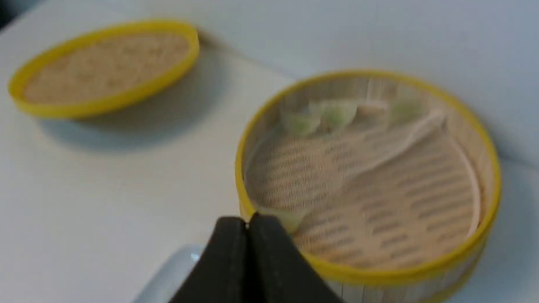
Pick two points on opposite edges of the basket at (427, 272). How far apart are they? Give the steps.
Actual size ≈ 25.8 cm
Edges: (280, 92), (475, 266)
Apparent size = √((475 - 280)² + (266 - 92)²) = 261 px
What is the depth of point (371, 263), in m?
0.486
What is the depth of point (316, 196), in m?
0.543
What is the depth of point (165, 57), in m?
0.661
